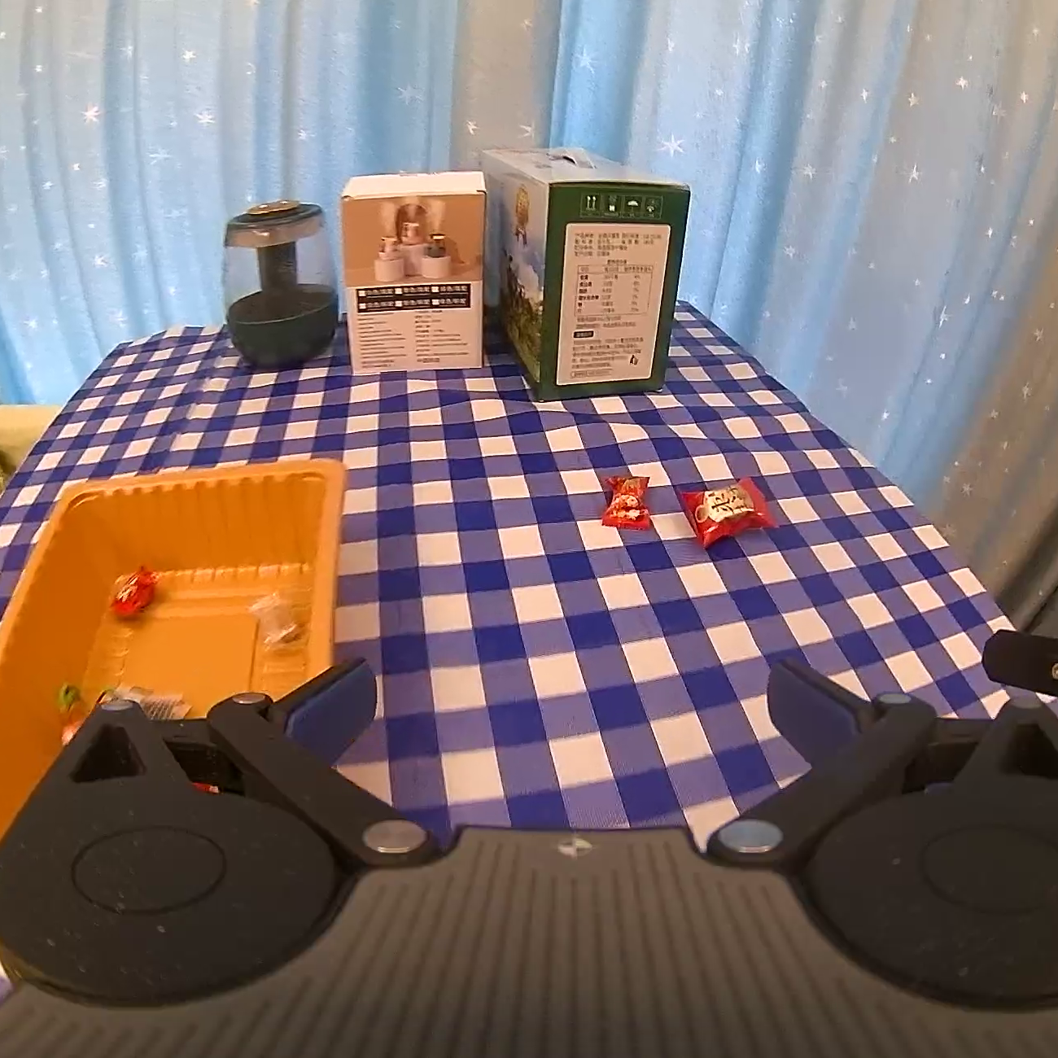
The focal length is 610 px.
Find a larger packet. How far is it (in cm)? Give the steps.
Pixel: (726, 513)
Endpoints: (718, 487), (736, 534)
Size in the image = √((736 - 718)² + (534 - 487)²) = 50 px
Real size ≈ 3.6 cm
Depth = focal length × real size / size in the image = 610 × 3.6 / 50 = 43.9 cm
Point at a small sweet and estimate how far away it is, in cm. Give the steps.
Pixel: (627, 503)
Endpoints: (626, 475), (626, 529)
Size in the image = 529 - 475 = 54 px
Real size ≈ 4.0 cm
Depth = focal length × real size / size in the image = 610 × 4.0 / 54 = 45.2 cm
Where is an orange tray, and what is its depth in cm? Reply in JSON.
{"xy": [207, 489], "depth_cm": 33.3}
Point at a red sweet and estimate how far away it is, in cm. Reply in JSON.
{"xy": [134, 591], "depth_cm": 31.1}
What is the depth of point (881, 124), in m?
0.631
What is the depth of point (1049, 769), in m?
0.063
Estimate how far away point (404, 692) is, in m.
0.312
